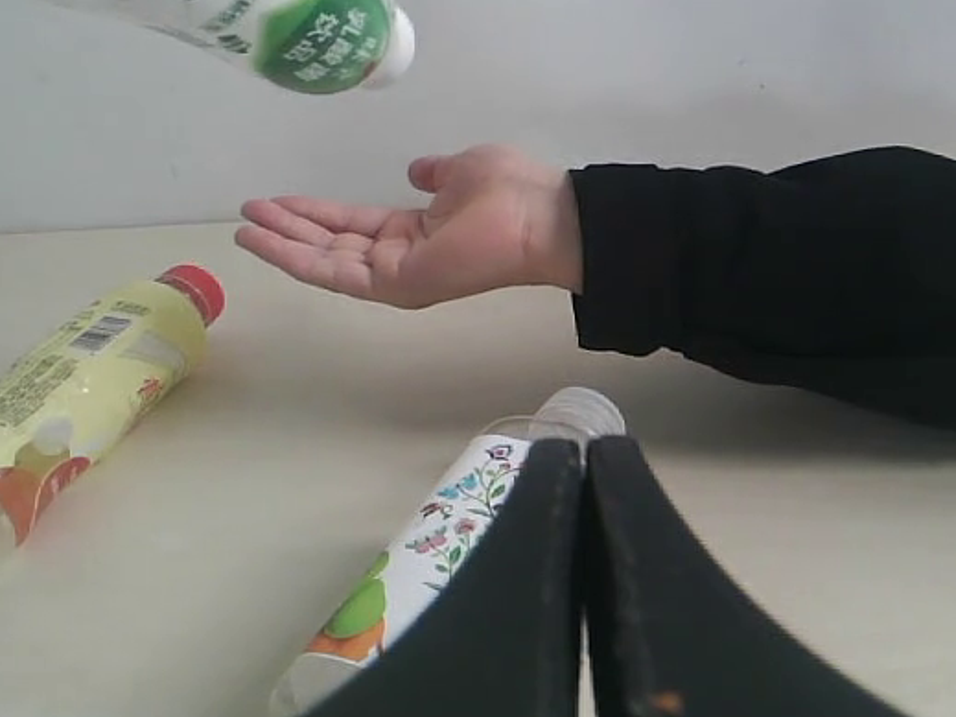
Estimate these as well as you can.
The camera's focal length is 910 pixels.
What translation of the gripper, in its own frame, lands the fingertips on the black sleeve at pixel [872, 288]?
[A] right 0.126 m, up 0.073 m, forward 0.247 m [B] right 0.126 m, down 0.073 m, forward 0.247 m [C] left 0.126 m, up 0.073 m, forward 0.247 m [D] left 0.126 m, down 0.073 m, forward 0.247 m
B
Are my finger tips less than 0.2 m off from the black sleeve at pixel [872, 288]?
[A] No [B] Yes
A
